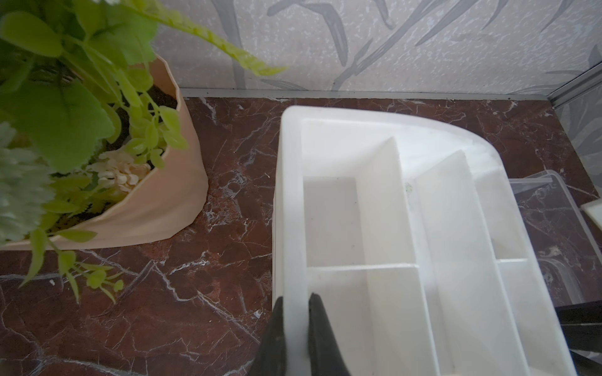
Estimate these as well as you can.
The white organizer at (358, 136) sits 12.4 cm from the camera.
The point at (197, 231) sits 33.0 cm from the camera.
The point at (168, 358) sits 27.7 cm from the camera.
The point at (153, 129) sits 13.6 cm from the camera.
